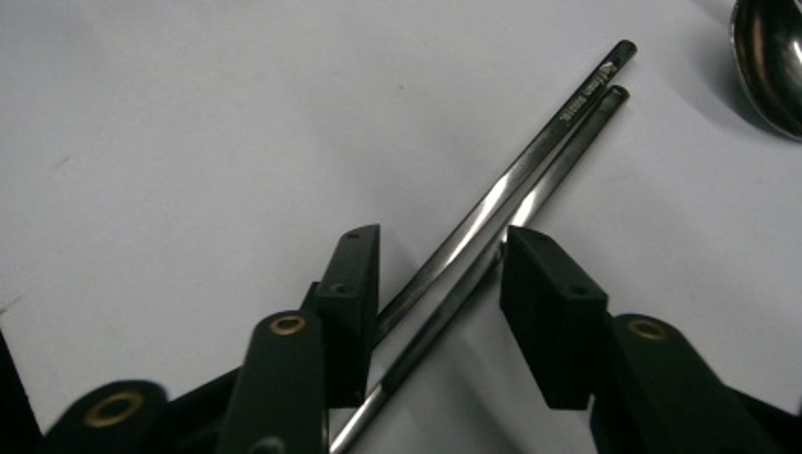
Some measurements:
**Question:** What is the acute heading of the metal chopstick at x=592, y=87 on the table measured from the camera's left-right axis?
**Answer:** 49°

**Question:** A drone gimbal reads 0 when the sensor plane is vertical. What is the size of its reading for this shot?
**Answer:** 69°

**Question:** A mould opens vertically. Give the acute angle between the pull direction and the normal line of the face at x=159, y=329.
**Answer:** 0°

